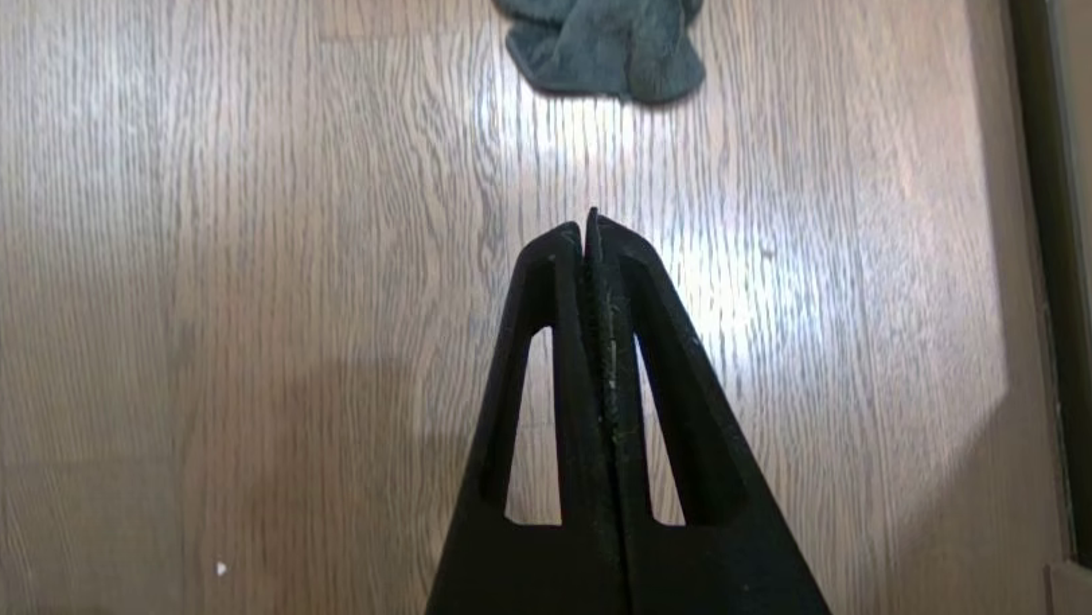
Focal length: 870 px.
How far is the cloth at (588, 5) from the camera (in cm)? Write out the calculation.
Real size ~ 14.7 cm
Edges: (495, 4), (700, 7)
Size in pixels = sqrt((700 - 495)**2 + (7 - 4)**2) = 205 px
Distance from the camera = focal length * real size / size in pixels = 870 * 14.7 / 205 = 62.4 cm
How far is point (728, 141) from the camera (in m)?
0.627
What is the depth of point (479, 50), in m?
0.636
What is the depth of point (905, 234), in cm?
61.9
